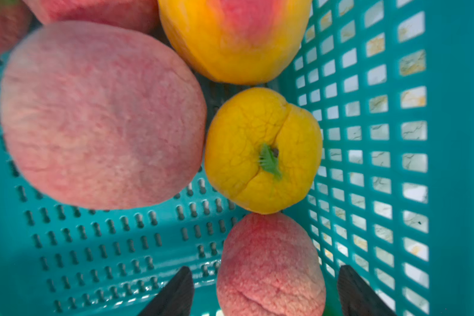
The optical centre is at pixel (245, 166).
From the spot where the gripper fingertips meet, where is the soft yellow-orange peach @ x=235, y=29? I want three numbers in cm, along the camera axes x forward, y left, z up.
Answer:
(-1.7, 1.0, 9.9)
